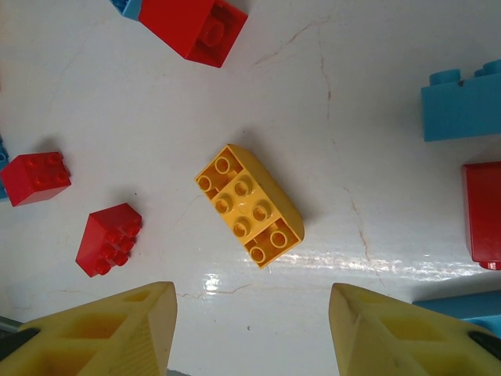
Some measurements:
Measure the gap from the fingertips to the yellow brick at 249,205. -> approximately 7.3 centimeters
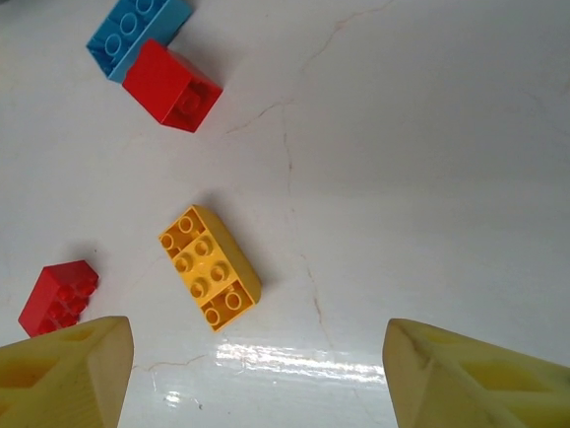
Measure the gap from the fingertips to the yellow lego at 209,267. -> approximately 11.7 centimeters
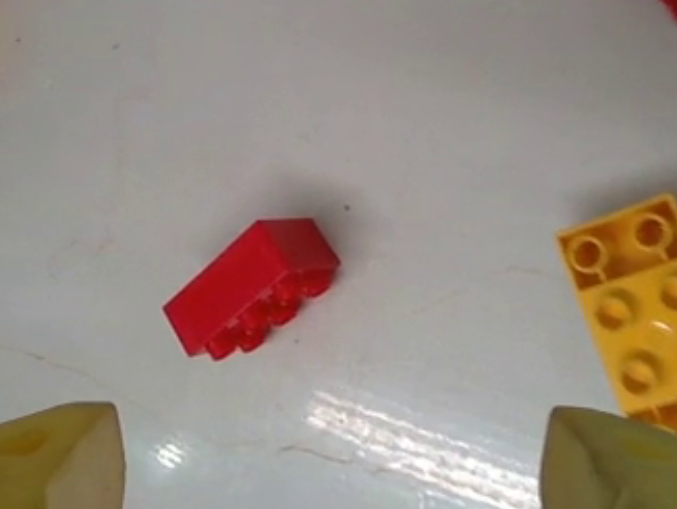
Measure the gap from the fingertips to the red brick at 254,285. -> approximately 15.3 centimeters
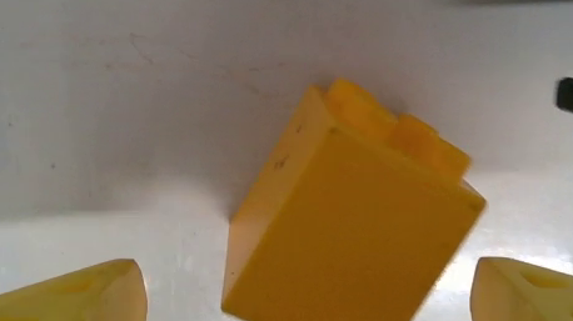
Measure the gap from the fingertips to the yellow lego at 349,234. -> approximately 1.9 centimeters
